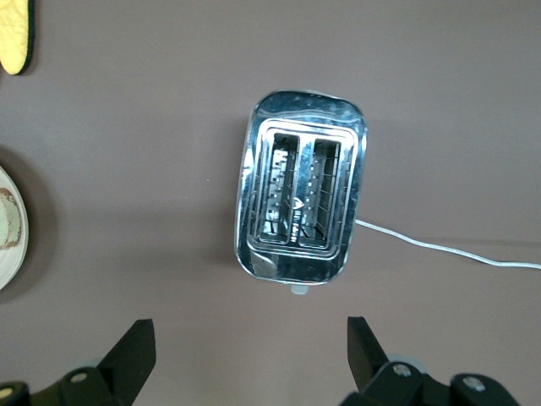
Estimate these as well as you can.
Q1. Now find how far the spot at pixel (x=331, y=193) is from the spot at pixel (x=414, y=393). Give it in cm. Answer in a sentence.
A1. distance from the spot at pixel (x=414, y=393) to the spot at pixel (x=331, y=193) is roughly 35.3 cm

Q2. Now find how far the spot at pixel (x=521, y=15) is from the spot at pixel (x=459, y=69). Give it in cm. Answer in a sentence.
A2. distance from the spot at pixel (x=459, y=69) to the spot at pixel (x=521, y=15) is roughly 13.6 cm

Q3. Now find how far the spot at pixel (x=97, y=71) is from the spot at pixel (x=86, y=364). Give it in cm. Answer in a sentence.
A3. distance from the spot at pixel (x=86, y=364) to the spot at pixel (x=97, y=71) is roughly 53.8 cm

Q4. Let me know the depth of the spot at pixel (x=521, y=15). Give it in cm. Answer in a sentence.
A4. The spot at pixel (x=521, y=15) appears at a camera distance of 56.4 cm.

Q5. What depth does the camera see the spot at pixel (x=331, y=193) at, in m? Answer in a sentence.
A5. The spot at pixel (x=331, y=193) has a depth from the camera of 0.438 m.

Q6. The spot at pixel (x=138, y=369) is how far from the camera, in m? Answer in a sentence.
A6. Seen from the camera, the spot at pixel (x=138, y=369) lies at a depth of 0.132 m.

